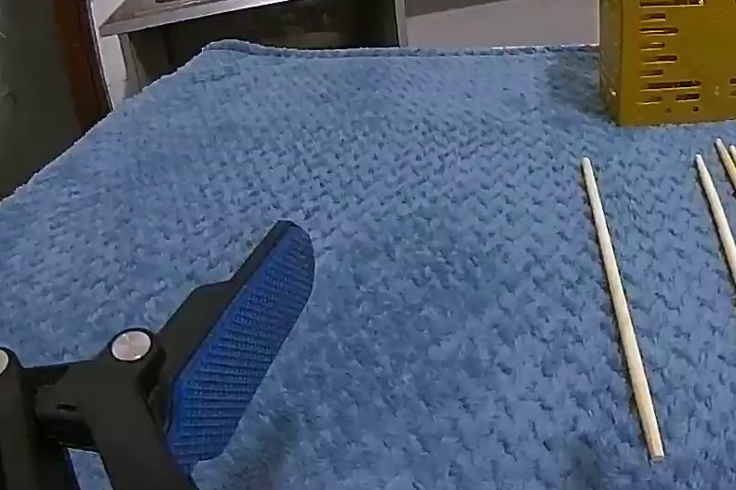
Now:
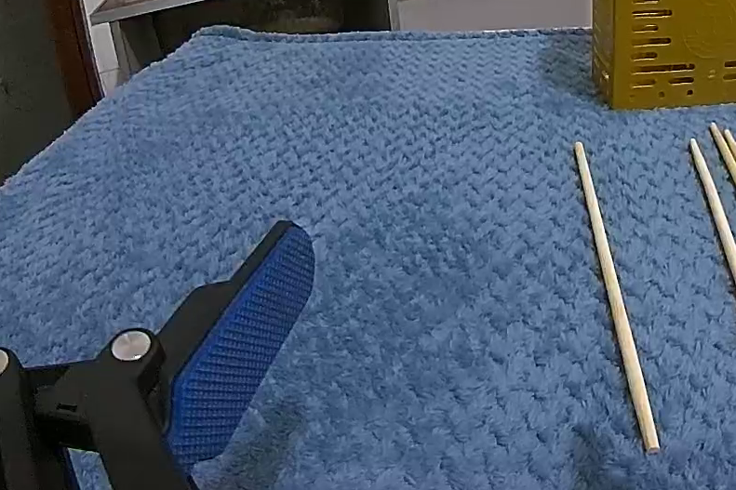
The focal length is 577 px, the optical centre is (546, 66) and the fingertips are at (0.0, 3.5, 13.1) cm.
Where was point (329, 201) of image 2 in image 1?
[340, 214]
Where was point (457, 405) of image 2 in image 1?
[465, 414]
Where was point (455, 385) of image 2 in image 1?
[464, 395]
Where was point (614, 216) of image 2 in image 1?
[621, 231]
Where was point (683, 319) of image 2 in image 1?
[688, 331]
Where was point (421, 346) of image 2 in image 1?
[430, 356]
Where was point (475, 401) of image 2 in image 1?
[484, 410]
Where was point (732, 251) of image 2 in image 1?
out of view
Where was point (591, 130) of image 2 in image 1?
[598, 146]
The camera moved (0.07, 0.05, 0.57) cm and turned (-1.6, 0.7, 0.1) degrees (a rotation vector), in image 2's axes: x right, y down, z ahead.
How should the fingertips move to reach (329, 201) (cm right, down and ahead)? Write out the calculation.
Same point in image 1: (340, 214)
Lens distortion: too large to triangulate
Depth by eye: about 31.1 cm
Right of the camera: about -12.5 cm
Down from the camera: about 7.8 cm
From the fingertips = (right, down, depth) - fingertips = (-12.5, 7.8, 31.1) - (0.0, 3.5, 13.1) = (-12.5, 4.3, 18.0) cm
Between the fingers? no
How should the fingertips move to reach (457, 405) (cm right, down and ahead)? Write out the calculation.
Same point in image 1: (465, 414)
Lens distortion: too large to triangulate
Depth by eye: about 18.7 cm
Right of the camera: about -3.3 cm
Down from the camera: about 12.7 cm
From the fingertips = (right, down, depth) - fingertips = (-3.3, 12.7, 18.7) - (0.0, 3.5, 13.1) = (-3.3, 9.2, 5.6) cm
Between the fingers? no
